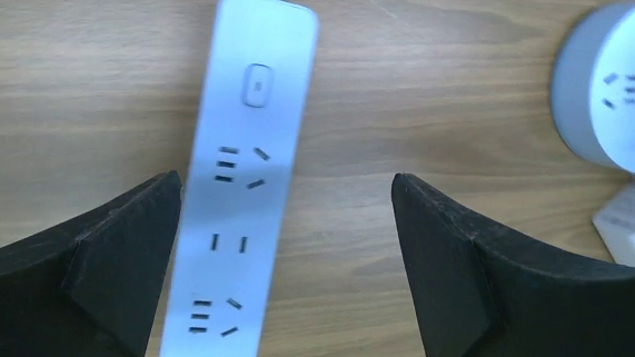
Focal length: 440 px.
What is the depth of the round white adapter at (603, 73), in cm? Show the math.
Physical span ≈ 9.0 cm
Edge pixels: (603, 7), (603, 165)
Apparent span = 165 - 7 = 158 px
Depth = focal length * physical span / apparent span = 440 * 9.0 / 158 = 25.1 cm
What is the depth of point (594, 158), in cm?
25.3
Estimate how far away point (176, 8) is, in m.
0.203
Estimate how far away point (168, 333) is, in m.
0.190
